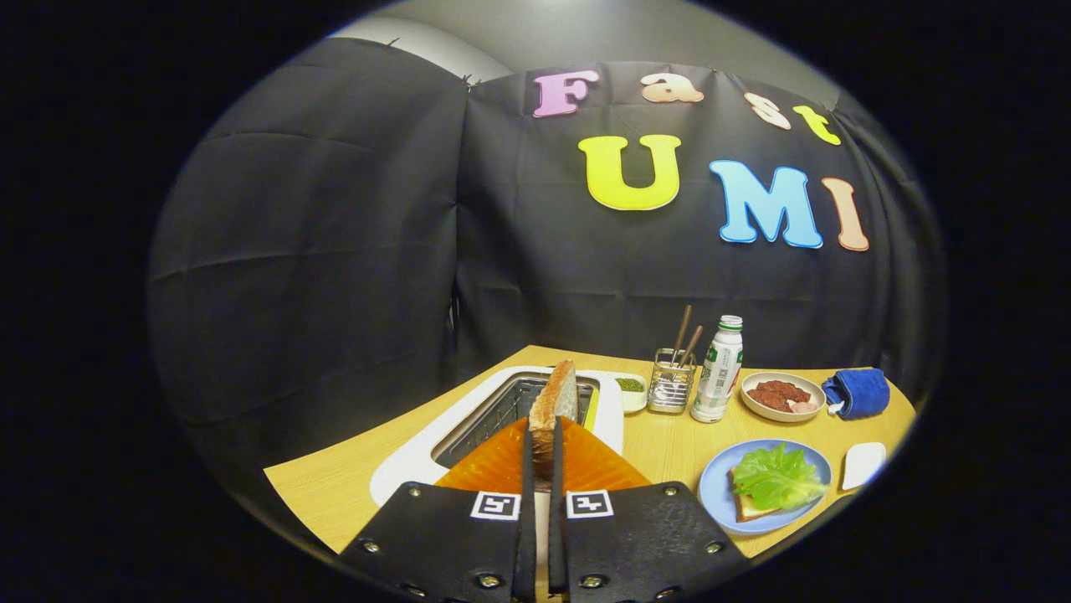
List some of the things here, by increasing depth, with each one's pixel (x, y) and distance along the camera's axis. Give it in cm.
white bottle: [722, 363]; 35.0 cm
metal wire basket: [671, 383]; 42.2 cm
small white bowl: [632, 402]; 44.9 cm
colorful foam letter: [607, 185]; 73.4 cm

